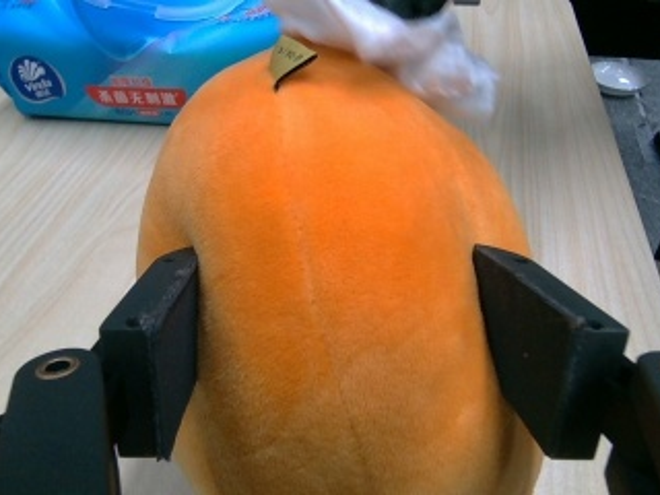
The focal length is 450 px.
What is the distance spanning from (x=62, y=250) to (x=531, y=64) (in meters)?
0.319

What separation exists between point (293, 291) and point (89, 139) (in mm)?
250

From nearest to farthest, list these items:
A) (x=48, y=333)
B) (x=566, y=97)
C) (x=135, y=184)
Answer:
(x=48, y=333)
(x=135, y=184)
(x=566, y=97)

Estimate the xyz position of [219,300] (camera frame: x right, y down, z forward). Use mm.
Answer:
(-20, 9, 79)

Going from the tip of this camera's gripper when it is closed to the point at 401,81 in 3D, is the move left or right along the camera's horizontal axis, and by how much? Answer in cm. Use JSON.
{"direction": "right", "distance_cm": 1.8}

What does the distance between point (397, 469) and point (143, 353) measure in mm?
42

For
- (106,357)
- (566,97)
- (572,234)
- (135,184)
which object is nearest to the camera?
(106,357)

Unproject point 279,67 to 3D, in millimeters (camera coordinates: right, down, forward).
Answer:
(-11, -40, 99)

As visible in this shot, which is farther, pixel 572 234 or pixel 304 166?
pixel 572 234

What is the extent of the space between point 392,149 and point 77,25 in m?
0.230

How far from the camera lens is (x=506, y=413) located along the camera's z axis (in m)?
0.083

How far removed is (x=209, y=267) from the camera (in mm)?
81

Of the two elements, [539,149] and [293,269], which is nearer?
[293,269]

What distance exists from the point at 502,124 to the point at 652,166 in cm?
122.7

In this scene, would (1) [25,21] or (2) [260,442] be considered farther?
(1) [25,21]

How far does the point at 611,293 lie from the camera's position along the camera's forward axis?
0.199m

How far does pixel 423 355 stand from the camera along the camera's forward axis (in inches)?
2.95

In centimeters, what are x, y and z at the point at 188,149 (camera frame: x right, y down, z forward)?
(-3.0, -2.1, 9.2)

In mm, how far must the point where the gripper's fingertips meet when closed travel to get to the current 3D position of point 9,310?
164

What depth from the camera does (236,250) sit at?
79mm

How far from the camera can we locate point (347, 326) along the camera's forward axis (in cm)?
7.3

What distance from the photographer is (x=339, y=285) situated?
0.246 ft

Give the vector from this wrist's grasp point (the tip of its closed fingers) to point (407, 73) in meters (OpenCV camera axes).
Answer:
(0.020, -0.056, 0.013)

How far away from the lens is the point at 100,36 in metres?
0.231

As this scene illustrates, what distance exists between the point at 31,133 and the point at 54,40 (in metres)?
0.067

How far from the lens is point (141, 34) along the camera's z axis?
0.231m

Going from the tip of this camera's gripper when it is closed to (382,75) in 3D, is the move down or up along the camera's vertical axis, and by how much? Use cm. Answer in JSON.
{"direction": "up", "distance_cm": 5.0}
